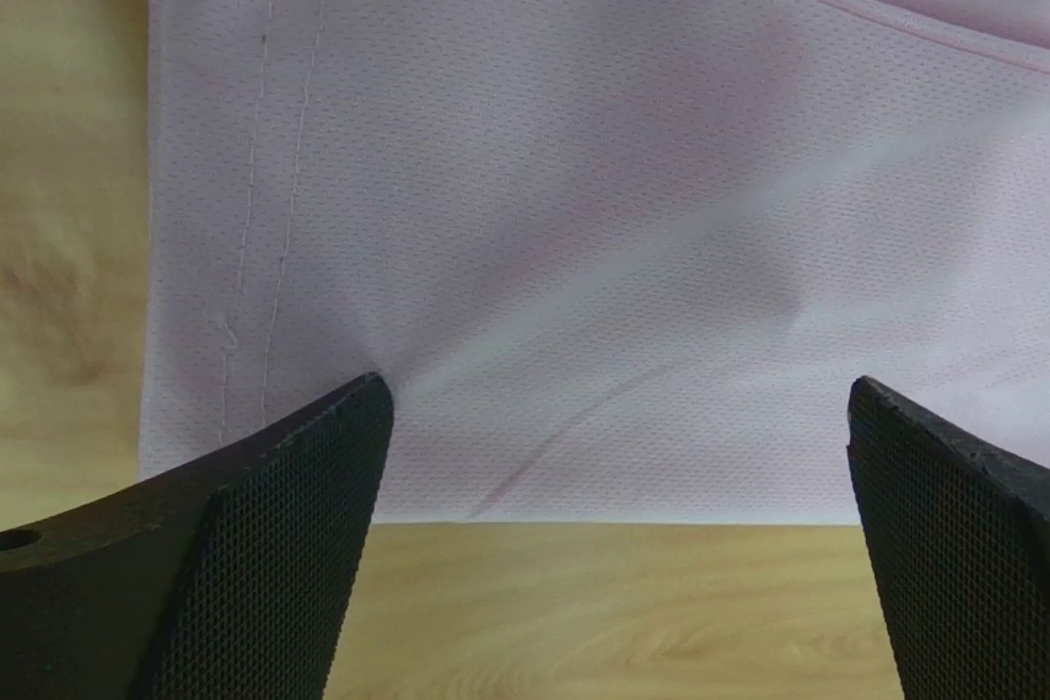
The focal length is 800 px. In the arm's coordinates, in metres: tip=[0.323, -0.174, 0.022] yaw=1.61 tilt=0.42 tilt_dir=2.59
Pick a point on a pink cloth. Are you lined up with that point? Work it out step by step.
Pink cloth: at (677, 133)
Where the gripper would land: (601, 356)
Error right in the image ≈ 0.013 m
Error up in the image ≈ 0.046 m
Image right, in the arm's axes = (cos(yaw), sin(yaw)) = (cos(1.61), sin(1.61)) = (-0.039, 0.999)
Image up, in the arm's axes = (-sin(yaw), cos(yaw)) = (-0.999, -0.039)
Move = error right × image right + error up × image up = 0.013 × (-0.039, 0.999) + 0.046 × (-0.999, -0.039) = (-0.046, 0.011) m
Target = tip + move = (0.323, -0.174) + (-0.046, 0.011) = (0.277, -0.163) m
Length of the move = √((-0.046)² + 0.011²) = 0.047 m
Lined up (within 0.02 m)? 0.047 ≥ 0.02, so no
